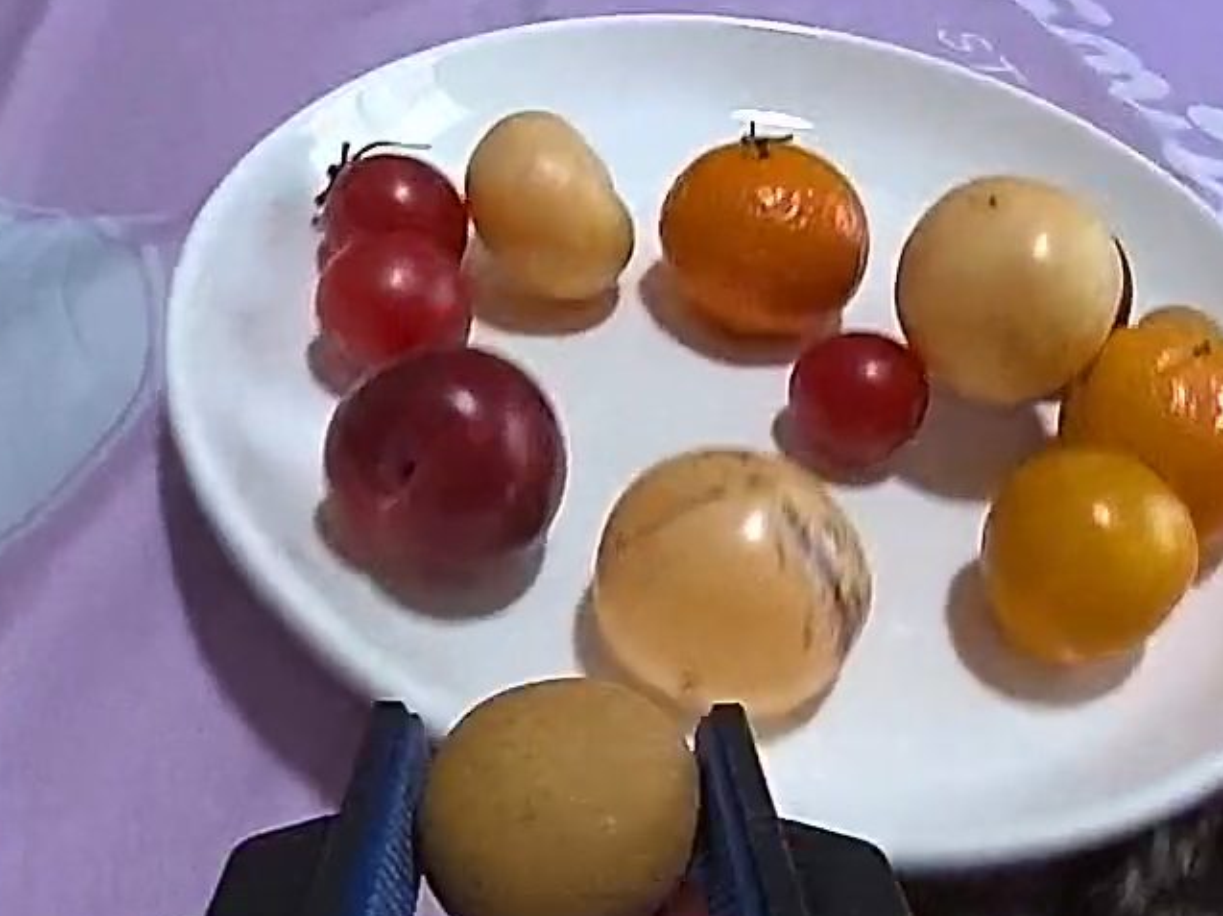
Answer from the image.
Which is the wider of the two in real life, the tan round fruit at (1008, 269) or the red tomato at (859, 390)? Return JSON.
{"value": "tan round fruit"}
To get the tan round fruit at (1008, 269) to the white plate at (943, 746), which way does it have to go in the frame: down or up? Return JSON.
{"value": "down"}
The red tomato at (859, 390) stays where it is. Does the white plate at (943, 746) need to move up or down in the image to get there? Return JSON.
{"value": "up"}
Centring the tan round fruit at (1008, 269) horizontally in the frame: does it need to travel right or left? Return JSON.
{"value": "left"}
